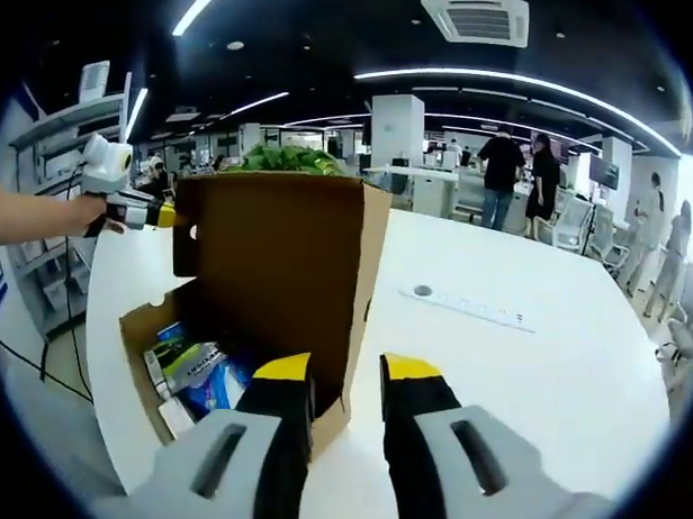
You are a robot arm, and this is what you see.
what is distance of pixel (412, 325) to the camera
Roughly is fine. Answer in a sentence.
I'd say 37 centimetres.
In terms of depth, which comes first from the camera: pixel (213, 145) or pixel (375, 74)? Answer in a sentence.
Pixel (375, 74) is nearer.
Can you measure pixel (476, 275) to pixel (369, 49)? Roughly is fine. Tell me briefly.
About 383 centimetres apart.
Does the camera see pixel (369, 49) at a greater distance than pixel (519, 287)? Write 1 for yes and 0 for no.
1
